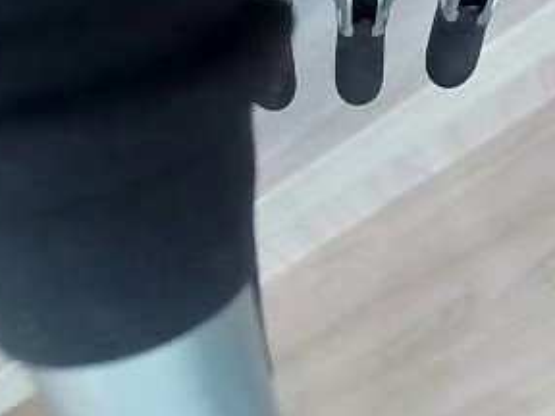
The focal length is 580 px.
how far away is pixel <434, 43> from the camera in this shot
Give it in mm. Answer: 156mm
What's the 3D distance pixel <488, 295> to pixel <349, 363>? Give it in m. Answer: 0.124m
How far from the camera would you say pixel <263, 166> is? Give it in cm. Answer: 19.3cm
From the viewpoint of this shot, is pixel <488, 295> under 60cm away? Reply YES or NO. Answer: YES
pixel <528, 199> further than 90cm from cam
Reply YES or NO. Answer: NO
